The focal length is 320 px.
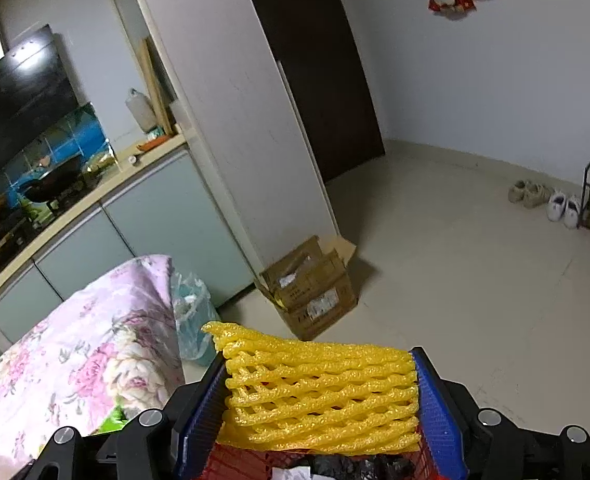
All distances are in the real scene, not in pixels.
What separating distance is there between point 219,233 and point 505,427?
1278 mm

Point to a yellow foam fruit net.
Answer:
(321, 395)

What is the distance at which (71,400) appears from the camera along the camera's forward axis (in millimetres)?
272

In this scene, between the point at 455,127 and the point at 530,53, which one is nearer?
the point at 530,53

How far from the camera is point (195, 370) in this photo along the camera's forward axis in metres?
1.14

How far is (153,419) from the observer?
0.222ft

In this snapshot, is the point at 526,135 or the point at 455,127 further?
the point at 455,127

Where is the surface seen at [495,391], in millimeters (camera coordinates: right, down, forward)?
(555, 411, 689)

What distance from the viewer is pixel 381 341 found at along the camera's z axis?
992 mm

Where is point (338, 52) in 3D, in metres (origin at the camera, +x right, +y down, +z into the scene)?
(0.260, -1.260, 1.861)

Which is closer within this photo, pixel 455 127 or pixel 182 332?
pixel 182 332

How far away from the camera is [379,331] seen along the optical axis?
103.0 cm

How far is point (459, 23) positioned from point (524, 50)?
369 mm

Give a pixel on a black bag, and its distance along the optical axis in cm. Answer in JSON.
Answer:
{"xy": [357, 468], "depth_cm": 22.9}

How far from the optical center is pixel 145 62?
93.3 cm

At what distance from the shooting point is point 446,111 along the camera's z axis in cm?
166.0

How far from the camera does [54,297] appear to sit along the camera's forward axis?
0.98m

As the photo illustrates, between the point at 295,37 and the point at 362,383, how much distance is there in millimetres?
2079

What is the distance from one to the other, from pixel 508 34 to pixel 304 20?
3.933ft
